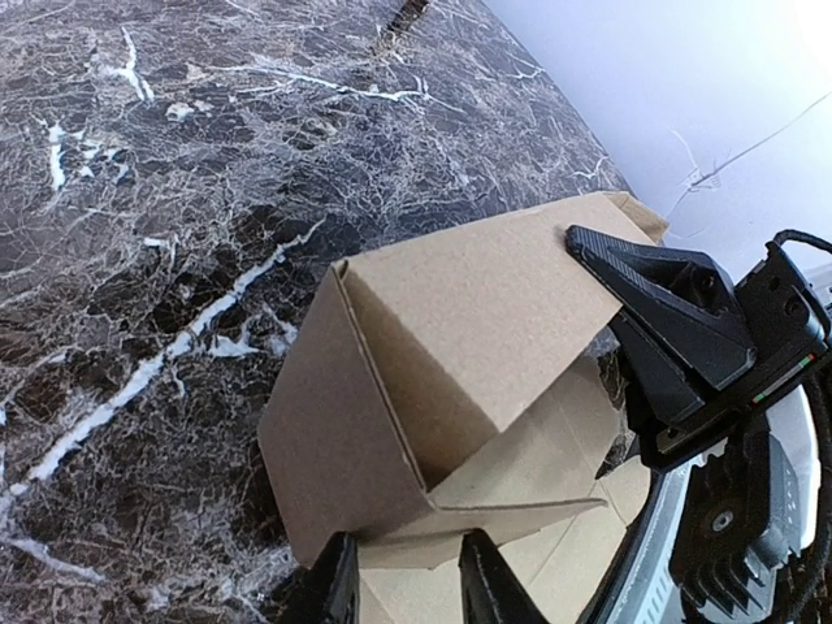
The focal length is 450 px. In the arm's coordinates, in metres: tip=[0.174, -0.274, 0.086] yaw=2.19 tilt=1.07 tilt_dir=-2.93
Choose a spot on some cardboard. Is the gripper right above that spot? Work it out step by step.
Cardboard: pixel (432, 341)
Spot straight below the gripper: (407, 550)
Error right in the picture ≈ -0.013 m (measured parallel to the ground, though from here the point appears right of the landing spot)
Error up in the picture ≈ 0.040 m
Picture right, in the arm's axes = (cos(yaw), sin(yaw)) = (cos(2.19), sin(2.19)) = (-0.580, 0.814)
Picture up, in the arm's axes = (-sin(yaw), cos(yaw)) = (-0.814, -0.580)
Move = error right · picture right + error up · picture up = -0.013 · (-0.580, 0.814) + 0.040 · (-0.814, -0.580) = (-0.025, -0.034) m
Goal = tip + move = (0.174, -0.274) + (-0.025, -0.034) = (0.149, -0.308) m
Length of the move = √((-0.025)² + (-0.034)²) = 0.042 m
Lined up (within 0.02 m)? 0.042 ≥ 0.02, so no
